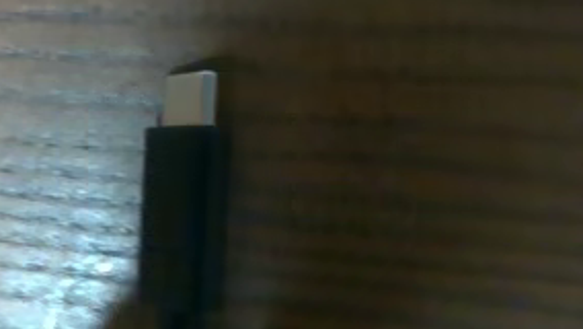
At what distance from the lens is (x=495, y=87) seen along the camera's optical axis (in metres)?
0.084

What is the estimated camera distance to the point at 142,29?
0.271 feet

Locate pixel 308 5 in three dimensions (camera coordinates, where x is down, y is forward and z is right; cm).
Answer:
(-1.9, 8.2, 0.2)

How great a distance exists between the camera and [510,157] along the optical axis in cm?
8.5

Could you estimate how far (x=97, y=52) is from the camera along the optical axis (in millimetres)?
83

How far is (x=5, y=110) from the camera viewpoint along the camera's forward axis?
84mm

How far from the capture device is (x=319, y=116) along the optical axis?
0.277ft

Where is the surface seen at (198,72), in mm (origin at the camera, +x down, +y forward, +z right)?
(-11, 82, -12)

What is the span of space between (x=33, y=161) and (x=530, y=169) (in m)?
0.062

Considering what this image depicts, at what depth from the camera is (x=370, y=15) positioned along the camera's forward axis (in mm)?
82

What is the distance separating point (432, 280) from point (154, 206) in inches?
1.41

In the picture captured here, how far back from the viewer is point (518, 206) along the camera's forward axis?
3.40 inches

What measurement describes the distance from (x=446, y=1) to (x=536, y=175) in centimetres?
2.3

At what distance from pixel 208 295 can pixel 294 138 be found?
23mm

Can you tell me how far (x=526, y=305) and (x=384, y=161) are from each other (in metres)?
0.025

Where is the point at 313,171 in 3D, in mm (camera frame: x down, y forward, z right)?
(1, 85, 2)

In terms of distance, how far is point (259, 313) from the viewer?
0.089 metres

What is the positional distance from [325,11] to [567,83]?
28 mm
